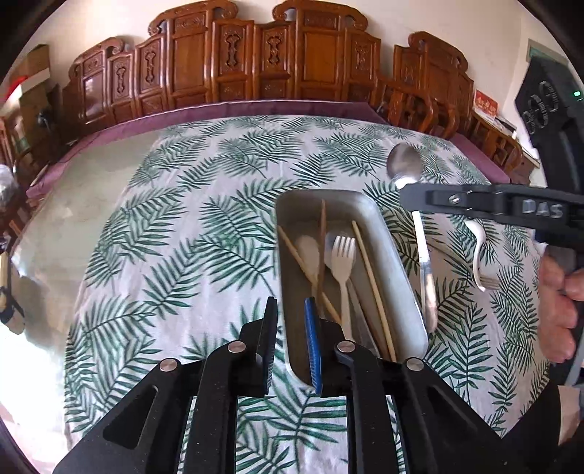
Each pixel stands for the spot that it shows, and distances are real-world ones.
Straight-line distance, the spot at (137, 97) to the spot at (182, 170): 109.8 cm.
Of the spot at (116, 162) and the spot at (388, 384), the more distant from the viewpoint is the spot at (116, 162).
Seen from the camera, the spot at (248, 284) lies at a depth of 23.7 cm.
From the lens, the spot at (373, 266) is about 25.6 cm away.
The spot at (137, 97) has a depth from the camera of 83.4 cm.
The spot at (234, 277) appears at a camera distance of 24.1 cm.
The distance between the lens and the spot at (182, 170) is 36.3 cm.
